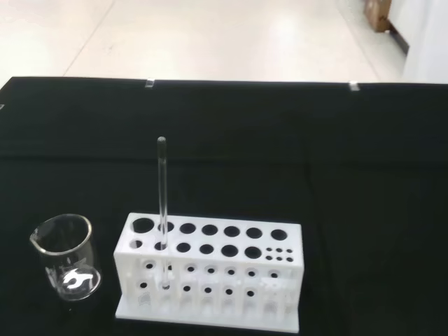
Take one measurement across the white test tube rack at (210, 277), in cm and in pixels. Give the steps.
Physical size ≈ 22.9 cm
Opposite edges: (115, 263), (301, 279)
Size in pixels = √((301 - 115)² + (279 - 263)²) = 187 px
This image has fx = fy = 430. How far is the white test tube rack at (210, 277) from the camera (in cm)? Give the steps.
Distance from the camera = focal length · physical size / size in pixels = 430 · 22.9 / 187 = 52.7 cm
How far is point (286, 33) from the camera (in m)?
2.654
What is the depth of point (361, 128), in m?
0.895
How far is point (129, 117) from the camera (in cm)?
92.0
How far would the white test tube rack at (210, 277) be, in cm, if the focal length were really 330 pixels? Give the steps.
Distance from the camera = focal length · physical size / size in pixels = 330 · 22.9 / 187 = 40.4 cm
